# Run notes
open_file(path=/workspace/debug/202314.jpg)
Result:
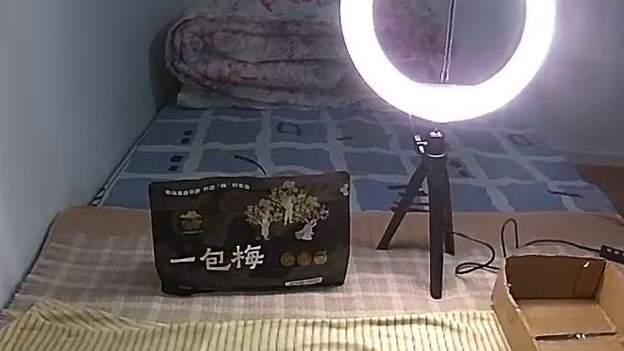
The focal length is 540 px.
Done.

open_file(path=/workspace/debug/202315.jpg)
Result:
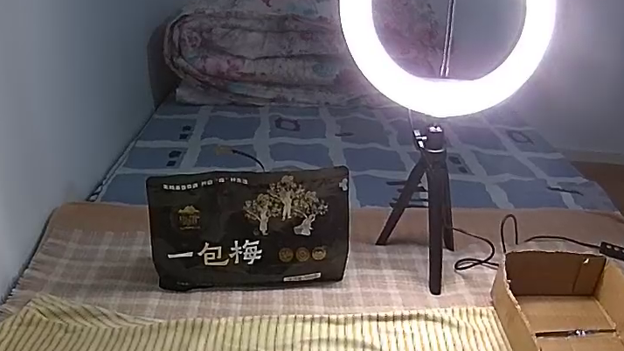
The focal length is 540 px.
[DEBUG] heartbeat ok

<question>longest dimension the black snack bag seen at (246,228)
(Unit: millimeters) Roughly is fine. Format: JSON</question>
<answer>{"result_mm": 239}</answer>
